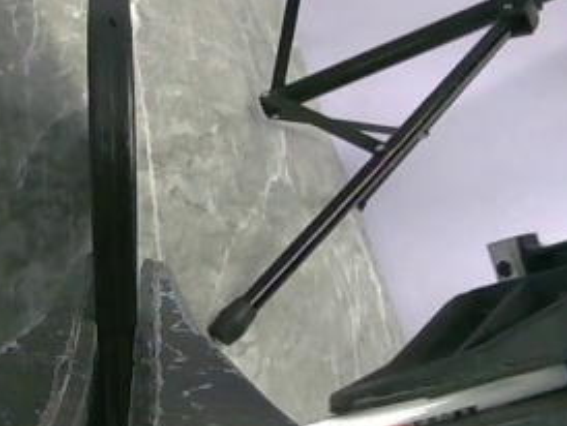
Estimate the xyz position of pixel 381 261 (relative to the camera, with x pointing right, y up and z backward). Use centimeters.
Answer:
(10.1, -5.1, -88.7)

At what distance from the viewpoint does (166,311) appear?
0.113m

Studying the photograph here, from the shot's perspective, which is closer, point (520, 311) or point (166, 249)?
point (520, 311)

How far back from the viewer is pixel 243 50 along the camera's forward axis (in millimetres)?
711

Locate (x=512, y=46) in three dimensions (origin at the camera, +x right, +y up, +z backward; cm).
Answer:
(22.6, 16.8, -84.6)

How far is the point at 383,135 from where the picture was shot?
77.3cm

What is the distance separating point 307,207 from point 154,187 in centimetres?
25.9

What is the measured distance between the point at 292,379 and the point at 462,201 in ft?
1.232

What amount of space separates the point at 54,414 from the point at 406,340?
78.7 cm

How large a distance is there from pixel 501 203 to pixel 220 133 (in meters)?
0.372

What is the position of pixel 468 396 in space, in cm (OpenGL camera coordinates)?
(5.1, -5.2, -24.1)

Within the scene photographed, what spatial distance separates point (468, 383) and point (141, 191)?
0.262 m

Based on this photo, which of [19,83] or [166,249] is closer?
[19,83]

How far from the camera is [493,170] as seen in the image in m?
0.853

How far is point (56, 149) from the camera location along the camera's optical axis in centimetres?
39.3

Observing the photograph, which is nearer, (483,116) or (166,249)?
(166,249)

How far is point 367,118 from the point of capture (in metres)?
0.893

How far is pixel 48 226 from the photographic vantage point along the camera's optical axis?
36.4 cm

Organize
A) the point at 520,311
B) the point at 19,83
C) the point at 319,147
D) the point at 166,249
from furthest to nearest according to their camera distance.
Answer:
the point at 319,147 > the point at 166,249 > the point at 19,83 > the point at 520,311

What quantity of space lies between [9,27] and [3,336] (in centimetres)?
16.6

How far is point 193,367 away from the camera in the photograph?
0.093 m

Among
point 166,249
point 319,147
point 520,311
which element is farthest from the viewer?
point 319,147

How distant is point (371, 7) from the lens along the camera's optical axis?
0.899m
